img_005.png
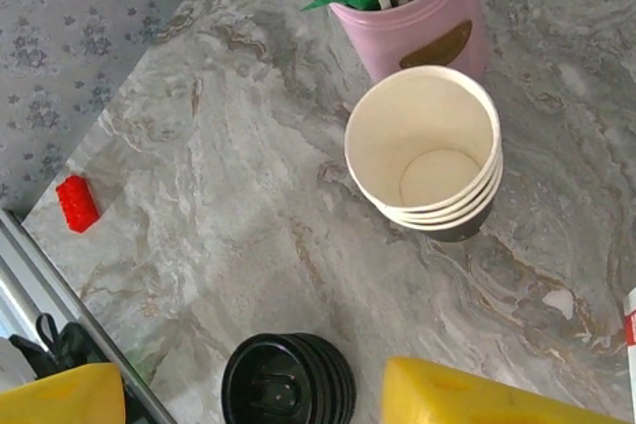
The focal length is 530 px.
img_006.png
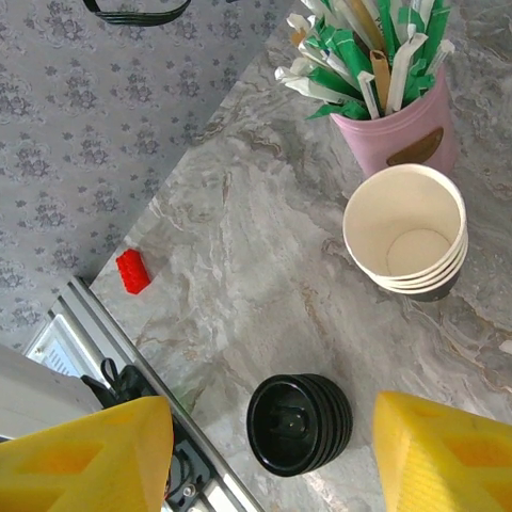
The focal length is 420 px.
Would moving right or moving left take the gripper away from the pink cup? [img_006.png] left
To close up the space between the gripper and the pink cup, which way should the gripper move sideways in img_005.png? right
